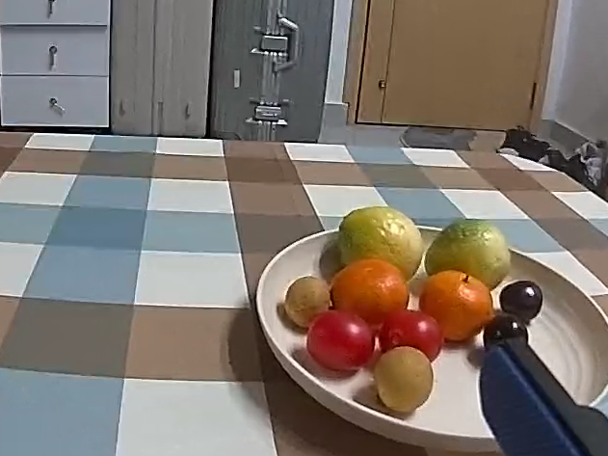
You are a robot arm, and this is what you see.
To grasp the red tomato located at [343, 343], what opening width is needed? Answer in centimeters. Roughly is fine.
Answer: About 3 cm.
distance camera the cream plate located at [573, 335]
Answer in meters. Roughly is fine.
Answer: It's roughly 0.29 m from the lens.
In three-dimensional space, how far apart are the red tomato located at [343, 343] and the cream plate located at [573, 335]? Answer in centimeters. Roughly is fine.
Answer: Looks like 15 cm.
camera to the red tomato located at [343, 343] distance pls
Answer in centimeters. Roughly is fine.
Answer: Around 27 cm.
